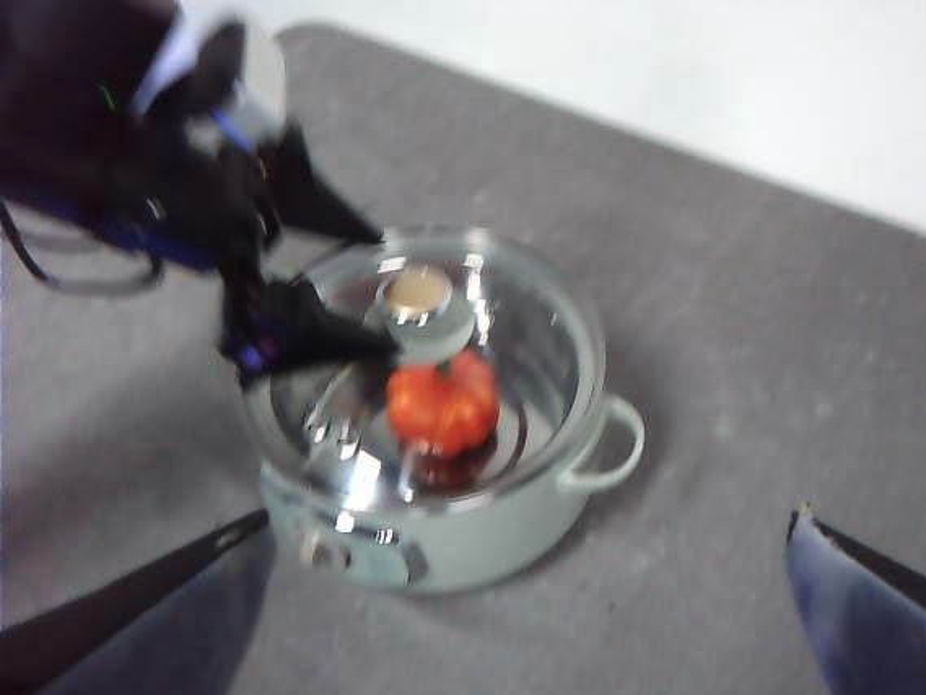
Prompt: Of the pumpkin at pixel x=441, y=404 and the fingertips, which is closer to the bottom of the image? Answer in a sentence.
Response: The fingertips are nearer the bottom of the image than the pumpkin at pixel x=441, y=404.

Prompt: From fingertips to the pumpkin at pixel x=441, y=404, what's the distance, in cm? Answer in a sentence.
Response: Right now, the pumpkin at pixel x=441, y=404 is 36.6 cm from the gripper tips.

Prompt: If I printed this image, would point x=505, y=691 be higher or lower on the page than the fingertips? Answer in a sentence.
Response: In the image, point x=505, y=691 appears lower than the fingertips.

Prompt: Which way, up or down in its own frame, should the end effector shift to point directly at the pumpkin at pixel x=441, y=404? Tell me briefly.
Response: Shift down.

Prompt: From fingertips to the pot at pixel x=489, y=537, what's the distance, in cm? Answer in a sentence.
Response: Right now, the pot at pixel x=489, y=537 is 32.8 cm from the gripper tips.

